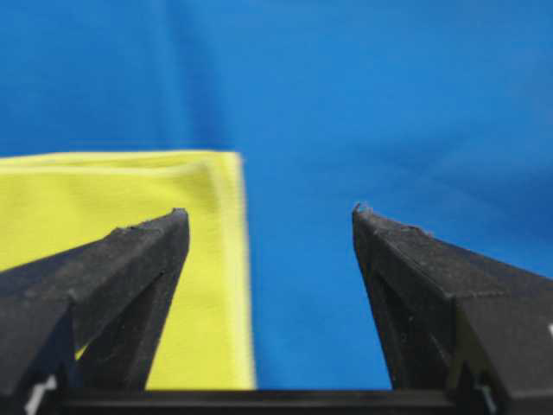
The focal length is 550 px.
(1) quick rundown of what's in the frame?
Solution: A yellow piece of what looks like cloth lies on a blue surface, running off the left side of the frame. Two dark gripper fingers come in from the lower corners, with a black bar along the bottom between them.
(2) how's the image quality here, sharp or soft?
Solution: Soft and a bit blurry
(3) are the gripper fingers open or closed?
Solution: Open
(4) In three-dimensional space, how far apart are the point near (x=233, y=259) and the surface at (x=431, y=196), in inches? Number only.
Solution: 3.9
